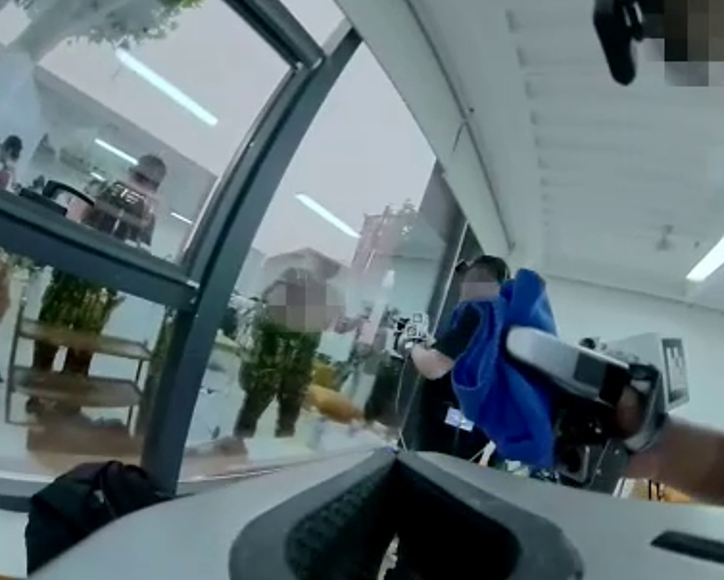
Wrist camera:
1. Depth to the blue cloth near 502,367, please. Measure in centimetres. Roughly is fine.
18 centimetres, roughly.
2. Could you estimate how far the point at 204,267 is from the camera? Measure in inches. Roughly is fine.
Roughly 28 inches from the viewpoint.
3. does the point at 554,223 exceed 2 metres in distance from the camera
Yep.
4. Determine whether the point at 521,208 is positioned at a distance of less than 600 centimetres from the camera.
Yep.
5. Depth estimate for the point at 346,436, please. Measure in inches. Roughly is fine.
The depth is 63 inches.
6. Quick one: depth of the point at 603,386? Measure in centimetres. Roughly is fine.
15 centimetres from the camera.
